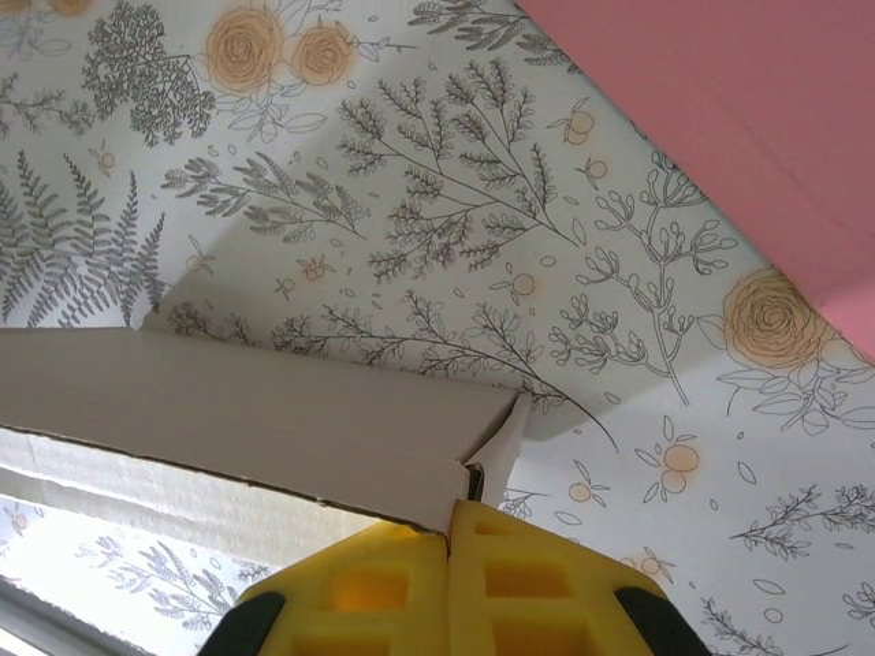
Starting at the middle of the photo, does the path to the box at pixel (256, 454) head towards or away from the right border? Away from
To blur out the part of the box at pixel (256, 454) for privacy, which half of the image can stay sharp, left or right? Right
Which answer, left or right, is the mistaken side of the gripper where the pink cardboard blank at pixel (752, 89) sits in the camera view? Left
